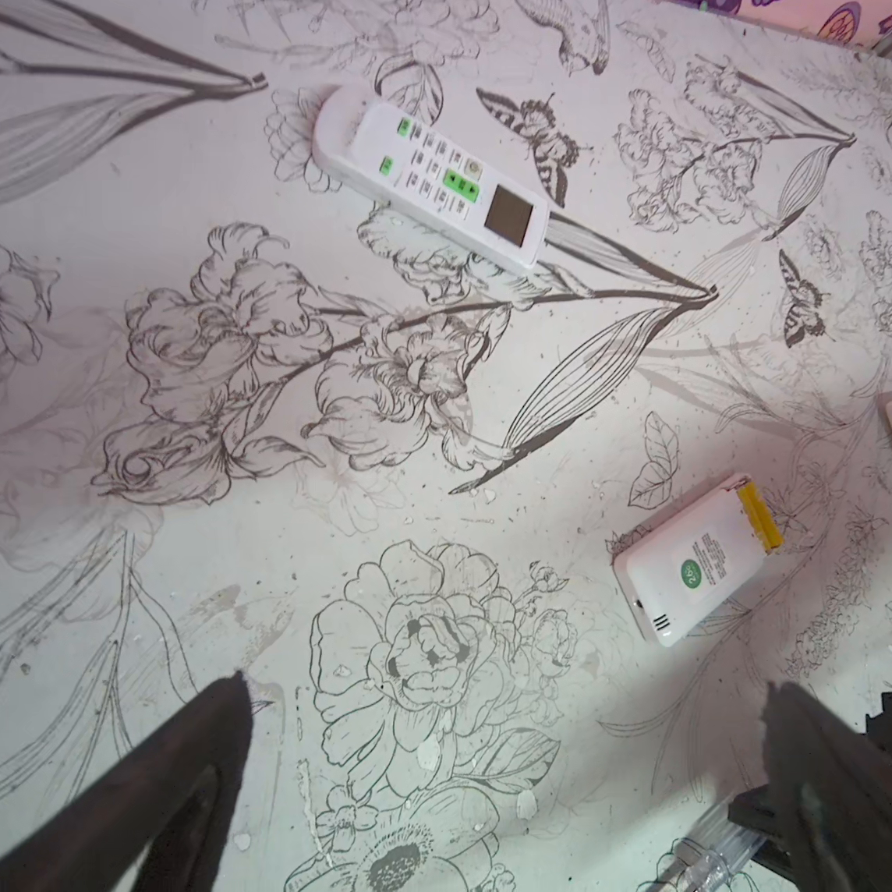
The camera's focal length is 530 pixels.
Q1. If one sentence says the flower-sketch table cover located at [186, 429] is not left of centre and another says the flower-sketch table cover located at [186, 429] is not right of centre, which sentence is correct, the second or the first?
A1. The second.

Q2. If the right side of the image is trimmed away right up to the gripper, is the white remote control removed?
A2. No.

